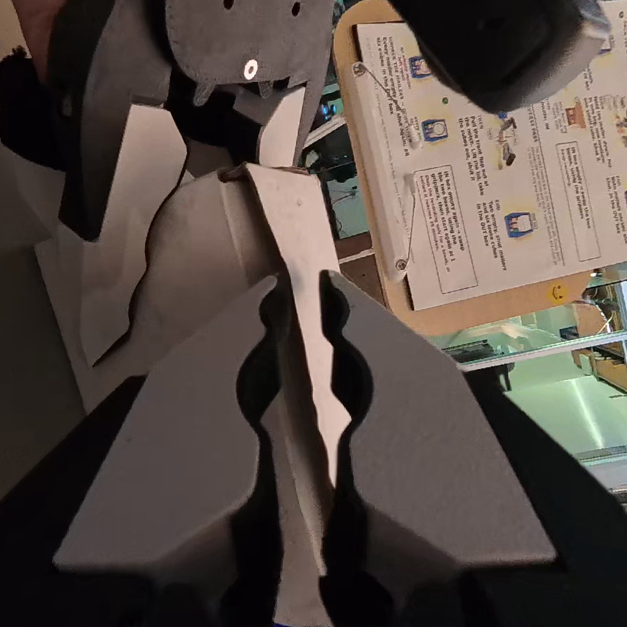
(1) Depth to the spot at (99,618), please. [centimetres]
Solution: 5.8 cm from the camera.
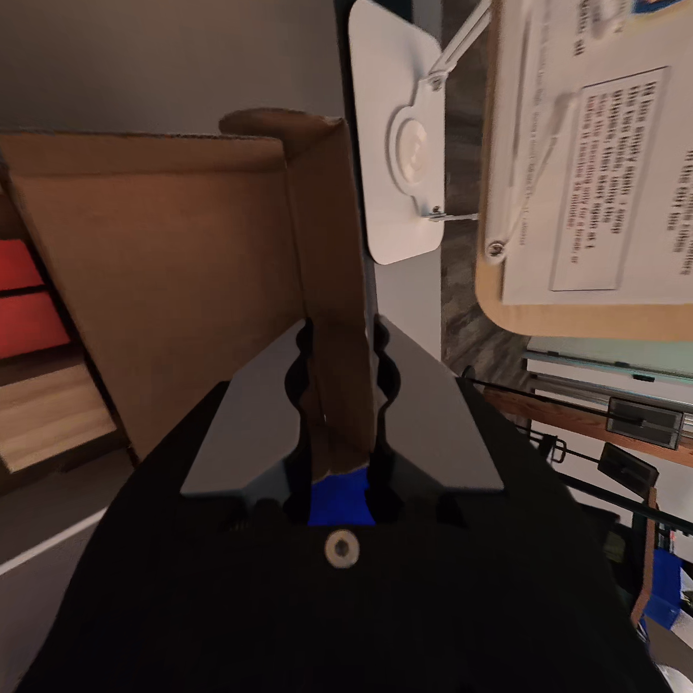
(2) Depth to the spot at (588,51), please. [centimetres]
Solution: 17.1 cm from the camera.
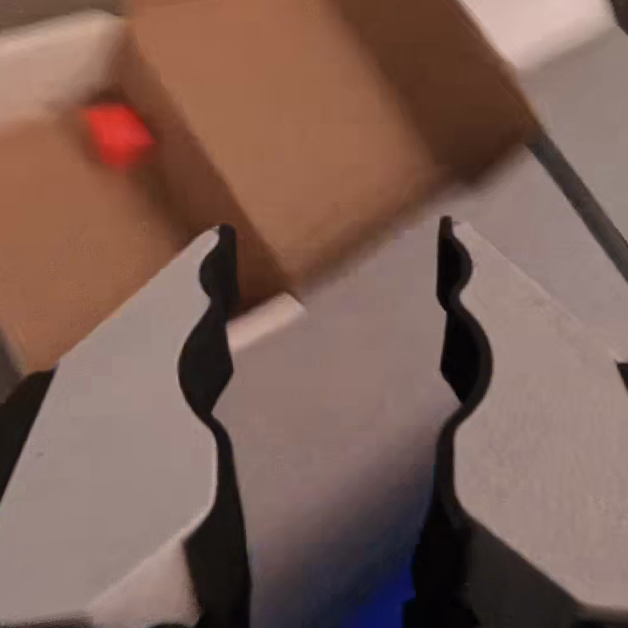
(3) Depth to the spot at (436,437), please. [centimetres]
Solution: 34.5 cm from the camera.
